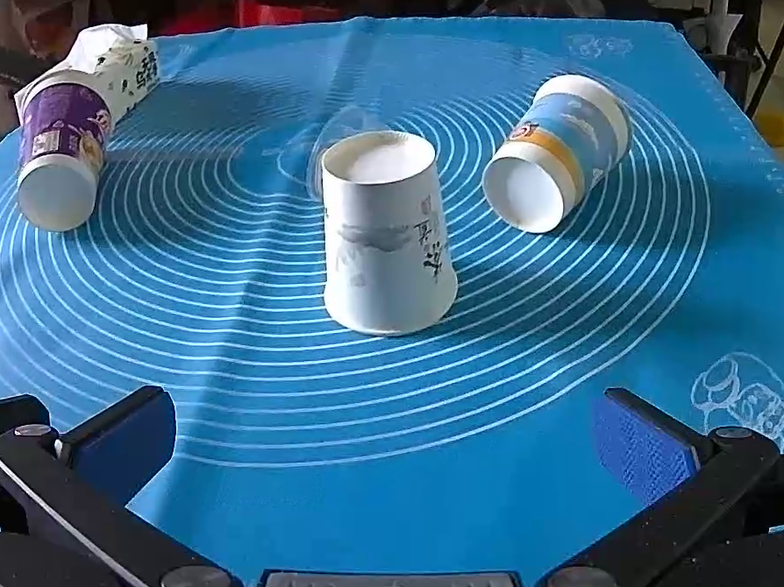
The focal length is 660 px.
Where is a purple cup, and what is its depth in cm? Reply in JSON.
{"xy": [63, 154], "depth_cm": 37.1}
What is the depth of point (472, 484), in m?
0.23
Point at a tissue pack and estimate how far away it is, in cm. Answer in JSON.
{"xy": [120, 67], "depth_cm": 52.2}
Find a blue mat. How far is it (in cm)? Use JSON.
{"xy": [361, 417], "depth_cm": 25.6}
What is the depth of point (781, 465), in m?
0.08
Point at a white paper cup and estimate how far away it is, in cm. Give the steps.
Location: (389, 233)
Edge pixels: (385, 130), (392, 335)
Size in pixels = sqrt((392 - 385)**2 + (335 - 130)**2) = 205 px
Real size ~ 9.1 cm
Distance = focal length * real size / size in pixels = 660 * 9.1 / 205 = 29.3 cm
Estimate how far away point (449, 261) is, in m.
0.30
